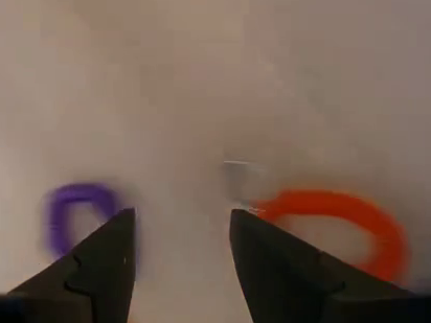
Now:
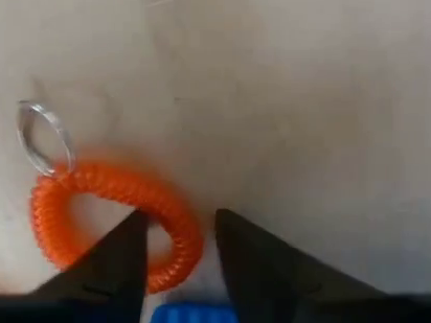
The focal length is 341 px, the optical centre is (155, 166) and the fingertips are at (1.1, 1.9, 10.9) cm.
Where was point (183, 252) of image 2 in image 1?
[389, 246]
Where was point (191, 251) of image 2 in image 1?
[394, 244]
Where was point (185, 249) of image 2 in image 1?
[390, 243]
